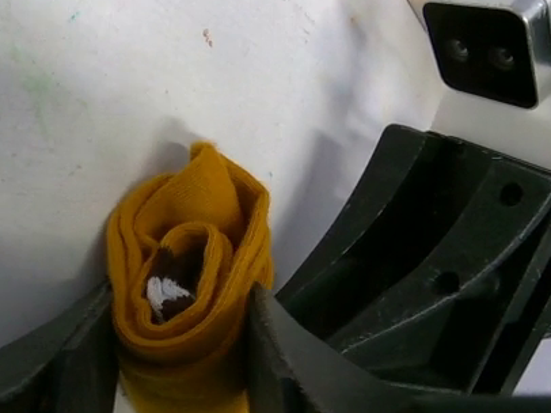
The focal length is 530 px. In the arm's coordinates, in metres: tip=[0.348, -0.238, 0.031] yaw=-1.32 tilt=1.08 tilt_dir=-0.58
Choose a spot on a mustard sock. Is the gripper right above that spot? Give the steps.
Mustard sock: pixel (186, 306)
Going straight down, the gripper lands at: (183, 290)
Error right in the image ≈ -0.010 m
Error up in the image ≈ 0.001 m
Image right, in the arm's axes = (cos(yaw), sin(yaw)) = (cos(-1.32), sin(-1.32)) = (0.248, -0.969)
Image up, in the arm's axes = (-sin(yaw), cos(yaw)) = (0.969, 0.248)
Move = error right · image right + error up · image up = -0.010 · (0.248, -0.969) + 0.001 · (0.969, 0.248) = (-0.002, 0.010) m
Target = tip + move = (0.348, -0.238) + (-0.002, 0.010) = (0.346, -0.228) m
Distance to move = √((-0.002)² + 0.010²) = 0.010 m
Lined up (within 0.02 m)? 0.010 < 0.02, so yes
